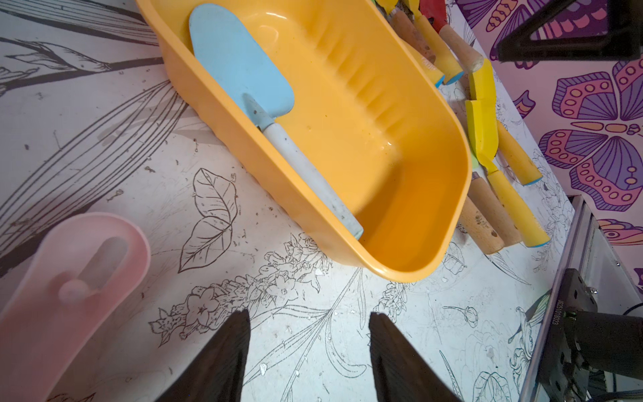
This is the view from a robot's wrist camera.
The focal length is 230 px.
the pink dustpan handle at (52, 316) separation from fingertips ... 10.6 cm
